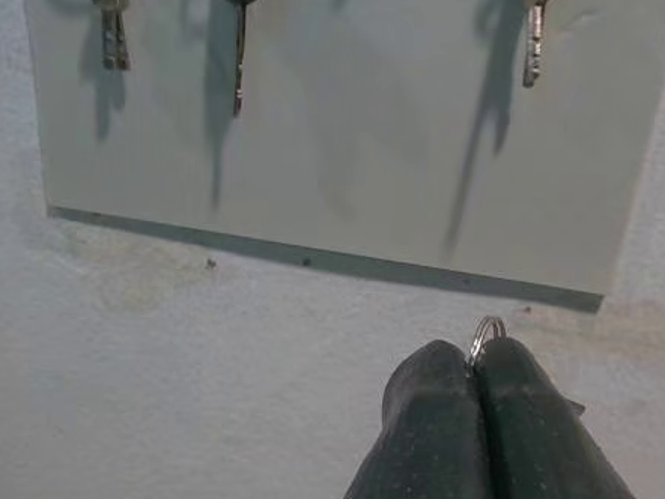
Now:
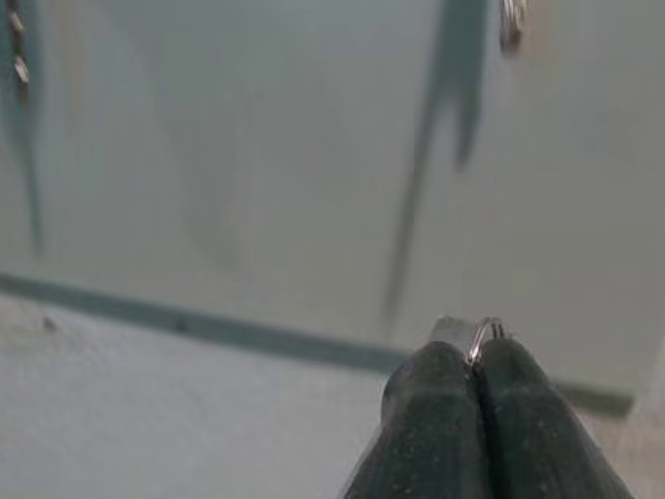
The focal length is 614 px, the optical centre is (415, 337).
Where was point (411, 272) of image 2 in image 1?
[464, 219]
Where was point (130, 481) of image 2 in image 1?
[254, 379]
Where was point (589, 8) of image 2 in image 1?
[572, 63]
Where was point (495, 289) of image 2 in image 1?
[516, 228]
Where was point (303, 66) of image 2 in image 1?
[405, 93]
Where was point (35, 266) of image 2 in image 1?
[209, 222]
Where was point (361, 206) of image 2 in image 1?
[435, 177]
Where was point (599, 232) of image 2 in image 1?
[579, 191]
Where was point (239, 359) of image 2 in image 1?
[345, 283]
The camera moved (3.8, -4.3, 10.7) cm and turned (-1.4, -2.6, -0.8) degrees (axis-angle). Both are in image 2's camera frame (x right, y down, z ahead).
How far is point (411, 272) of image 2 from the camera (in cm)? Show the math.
Match in image 1: (464, 219)
Lens distortion: small
With the camera's turn undone = (464, 219) rotated by (1.4, 2.6, 0.8) degrees = (494, 204)
Disparity in x = 494 - 411 = 83 px
Pixels from centre = 494 - 415 = 79 px
Depth = (focal length · move right - pixels from centre · move ahead) / disparity = (614 · 3.8 - 79 · 10.7) / 83 = (2333.2 - 845.3) / 83 = 1487.9 / 83 = 17.9 cm
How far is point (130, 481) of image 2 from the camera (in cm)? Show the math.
Match in image 1: (254, 379)
Lens distortion: small
With the camera's turn undone = (254, 379) rotated by (1.4, 2.6, 0.8) degrees = (283, 362)
Disparity in x = 283 - 130 = 153 px
Pixels from centre = 283 - 415 = -132 px
Depth = (focal length · move right - pixels from centre · move ahead) / disparity = (614 · 3.8 - (-132) · 10.7) / 153 = (2333.2 - (-1412.4)) / 153 = 3745.6 / 153 = 24.5 cm
